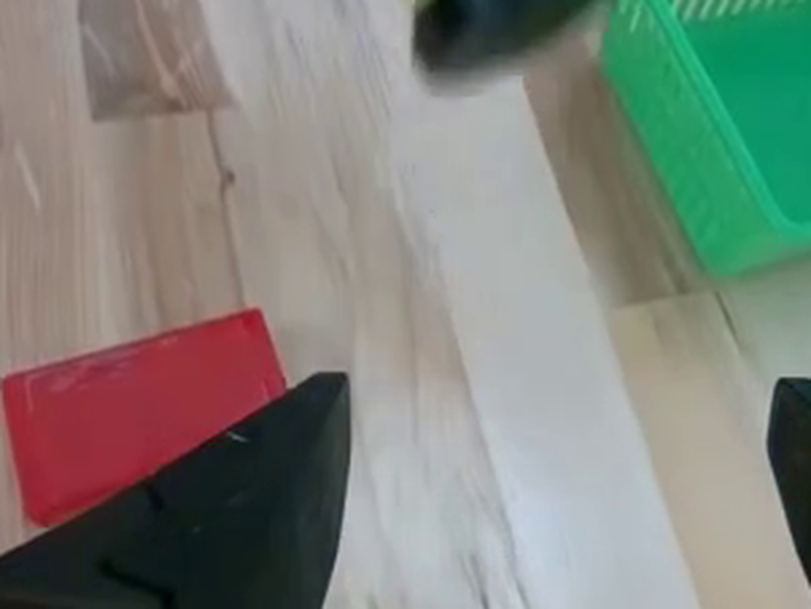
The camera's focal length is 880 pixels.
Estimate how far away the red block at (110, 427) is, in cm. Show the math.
True size ~ 6.2 cm
Edges: (11, 455), (283, 379)
Apparent size = sqrt((283 - 11)**2 + (455 - 379)**2) = 282 px
Depth = focal length * true size / apparent size = 880 * 6.2 / 282 = 19.3 cm
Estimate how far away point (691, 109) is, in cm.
23.5
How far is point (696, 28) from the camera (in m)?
0.302
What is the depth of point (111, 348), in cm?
21.1
